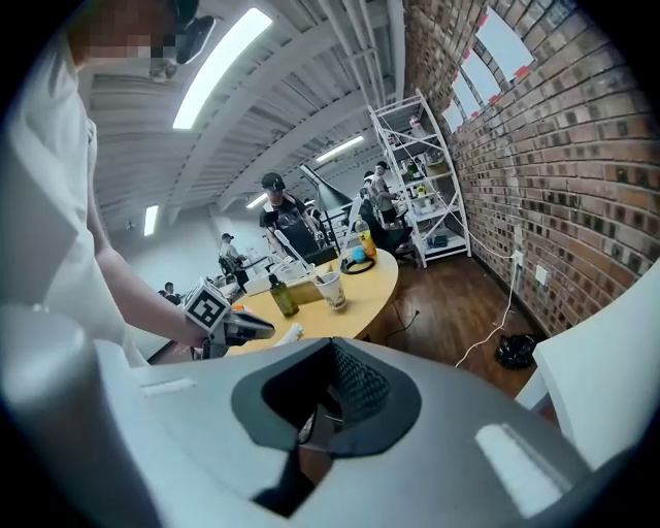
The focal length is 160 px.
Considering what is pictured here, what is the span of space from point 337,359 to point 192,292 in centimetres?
29.5

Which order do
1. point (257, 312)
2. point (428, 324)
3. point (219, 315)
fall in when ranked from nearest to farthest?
point (219, 315) < point (257, 312) < point (428, 324)

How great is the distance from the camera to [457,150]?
1051mm

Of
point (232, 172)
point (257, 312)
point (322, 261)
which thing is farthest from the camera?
point (232, 172)

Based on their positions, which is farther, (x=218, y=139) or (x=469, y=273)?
(x=218, y=139)

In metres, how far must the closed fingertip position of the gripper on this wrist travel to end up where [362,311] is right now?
0.312

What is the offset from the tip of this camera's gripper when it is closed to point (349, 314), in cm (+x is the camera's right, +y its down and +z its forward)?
(5.6, 8.6, 30.3)

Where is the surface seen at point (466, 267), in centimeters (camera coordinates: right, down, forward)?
(153.7, 5.3, 143.7)

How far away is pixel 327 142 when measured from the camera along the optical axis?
3.499m

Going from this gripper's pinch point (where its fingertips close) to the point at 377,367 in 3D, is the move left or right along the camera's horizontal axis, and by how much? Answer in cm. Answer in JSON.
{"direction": "right", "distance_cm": 3.0}

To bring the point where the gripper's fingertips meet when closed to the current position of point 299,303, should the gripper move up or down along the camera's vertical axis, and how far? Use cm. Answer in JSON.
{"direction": "down", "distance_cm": 10.2}

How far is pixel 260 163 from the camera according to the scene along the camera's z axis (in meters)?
3.228

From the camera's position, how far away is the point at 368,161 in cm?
391.5

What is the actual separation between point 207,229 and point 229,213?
2.949 ft

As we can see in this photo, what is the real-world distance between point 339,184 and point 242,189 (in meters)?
2.739

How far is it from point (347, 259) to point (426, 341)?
0.856 metres

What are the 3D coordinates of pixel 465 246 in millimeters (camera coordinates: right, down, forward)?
(1700, -202, 1602)

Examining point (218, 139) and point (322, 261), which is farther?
point (218, 139)

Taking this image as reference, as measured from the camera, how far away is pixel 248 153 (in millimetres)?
2805

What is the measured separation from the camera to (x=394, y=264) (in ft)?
1.898

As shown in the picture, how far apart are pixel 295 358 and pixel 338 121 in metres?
3.768

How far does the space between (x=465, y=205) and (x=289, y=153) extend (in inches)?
136.24

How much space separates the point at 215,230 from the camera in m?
4.010

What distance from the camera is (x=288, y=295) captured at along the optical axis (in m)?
0.510

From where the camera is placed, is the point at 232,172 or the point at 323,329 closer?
the point at 323,329

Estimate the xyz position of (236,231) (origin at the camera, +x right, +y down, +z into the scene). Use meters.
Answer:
(-3.048, -1.016, 4.522)

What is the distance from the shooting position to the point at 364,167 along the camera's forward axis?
13.152 ft
